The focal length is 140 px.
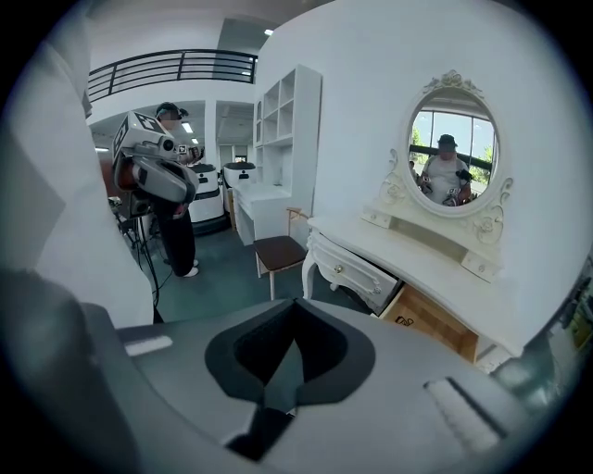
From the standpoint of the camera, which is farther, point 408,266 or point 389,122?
point 389,122

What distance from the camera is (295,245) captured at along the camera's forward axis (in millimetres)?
1149

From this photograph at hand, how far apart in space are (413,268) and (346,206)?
724mm

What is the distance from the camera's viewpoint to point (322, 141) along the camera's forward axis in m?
1.086

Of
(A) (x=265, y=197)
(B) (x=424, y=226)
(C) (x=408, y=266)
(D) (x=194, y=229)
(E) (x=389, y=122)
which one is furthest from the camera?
(D) (x=194, y=229)

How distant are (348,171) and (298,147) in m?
0.468

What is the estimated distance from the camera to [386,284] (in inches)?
15.62

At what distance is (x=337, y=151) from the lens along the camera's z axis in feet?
3.211

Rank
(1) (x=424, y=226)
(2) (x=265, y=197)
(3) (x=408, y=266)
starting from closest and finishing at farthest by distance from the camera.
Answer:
1. (3) (x=408, y=266)
2. (1) (x=424, y=226)
3. (2) (x=265, y=197)

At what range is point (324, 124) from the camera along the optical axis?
1.010 m

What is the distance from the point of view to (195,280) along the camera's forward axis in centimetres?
121.7

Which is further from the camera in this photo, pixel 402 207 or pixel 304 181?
pixel 304 181

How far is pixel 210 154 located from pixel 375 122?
2.846 meters

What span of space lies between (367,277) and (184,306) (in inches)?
54.92

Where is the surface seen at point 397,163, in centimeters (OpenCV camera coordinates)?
(53.8, -38.3, 61.0)

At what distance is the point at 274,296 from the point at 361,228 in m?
0.823

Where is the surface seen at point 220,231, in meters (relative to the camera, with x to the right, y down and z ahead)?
(-1.273, -0.044, 2.128)

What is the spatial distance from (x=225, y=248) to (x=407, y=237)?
1898 millimetres

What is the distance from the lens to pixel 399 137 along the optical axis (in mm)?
563

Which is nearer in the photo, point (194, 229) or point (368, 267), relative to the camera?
point (368, 267)

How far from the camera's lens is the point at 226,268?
1.415m

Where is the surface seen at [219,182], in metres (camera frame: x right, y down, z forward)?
(-1.386, -0.916, 2.205)

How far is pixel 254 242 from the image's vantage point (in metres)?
1.163
